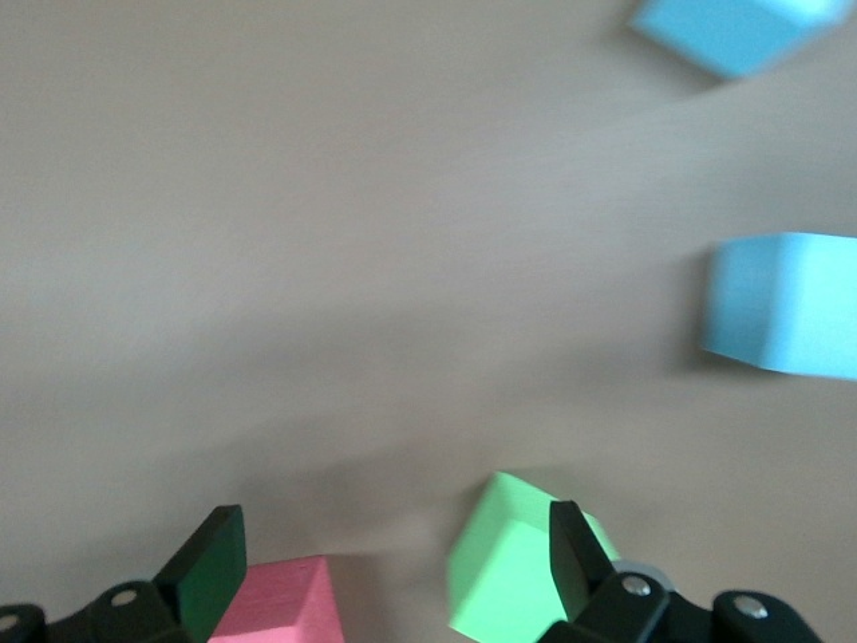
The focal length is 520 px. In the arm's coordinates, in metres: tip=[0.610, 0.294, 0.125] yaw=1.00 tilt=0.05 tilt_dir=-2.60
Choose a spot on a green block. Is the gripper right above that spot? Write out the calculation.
Green block: pixel (504, 602)
Where the gripper would land: (419, 409)
Offset right in the picture ~ 0.041 m
Offset up in the picture ~ -0.077 m
Picture right, in the arm's axes = (cos(yaw), sin(yaw)) = (cos(1.00), sin(1.00)) = (0.540, 0.841)
Picture up, in the arm's axes = (-sin(yaw), cos(yaw)) = (-0.841, 0.540)
Move = offset right * picture right + offset up * picture up = 0.041 * (0.540, 0.841) + (-0.077) * (-0.841, 0.540) = (0.087, -0.007) m
Target = tip + move = (0.610, 0.294) + (0.087, -0.007) = (0.697, 0.287) m
Distance to move = sqrt(0.087**2 + (-0.007)**2) = 0.087 m
Lined up (within 0.02 m)? 0.087 >= 0.02, so no
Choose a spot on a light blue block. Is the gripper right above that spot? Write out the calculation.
Light blue block: pixel (781, 314)
Where the gripper would land: (419, 409)
Offset right in the picture ~ 0.161 m
Offset up in the picture ~ 0.057 m
Picture right, in the arm's axes = (cos(yaw), sin(yaw)) = (cos(1.00), sin(1.00)) = (0.540, 0.841)
Picture up, in the arm's axes = (-sin(yaw), cos(yaw)) = (-0.841, 0.540)
Move = offset right * picture right + offset up * picture up = 0.161 * (0.540, 0.841) + 0.057 * (-0.841, 0.540) = (0.039, 0.166) m
Target = tip + move = (0.610, 0.294) + (0.039, 0.166) = (0.649, 0.460) m
Distance to move = sqrt(0.039**2 + 0.166**2) = 0.171 m
Lined up (within 0.02 m)? 0.171 >= 0.02, so no
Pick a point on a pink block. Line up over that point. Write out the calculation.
Pink block: pixel (284, 603)
Where the gripper would land: (419, 409)
Offset right in the picture ~ -0.066 m
Offset up in the picture ~ -0.089 m
Picture right, in the arm's axes = (cos(yaw), sin(yaw)) = (cos(1.00), sin(1.00)) = (0.540, 0.841)
Picture up, in the arm's axes = (-sin(yaw), cos(yaw)) = (-0.841, 0.540)
Move = offset right * picture right + offset up * picture up = -0.066 * (0.540, 0.841) + (-0.089) * (-0.841, 0.540) = (0.039, -0.104) m
Target = tip + move = (0.610, 0.294) + (0.039, -0.104) = (0.649, 0.190) m
Distance to move = sqrt(0.039**2 + (-0.104)**2) = 0.111 m
Lined up before the move (within 0.02 m)? 0.111 >= 0.02, so no
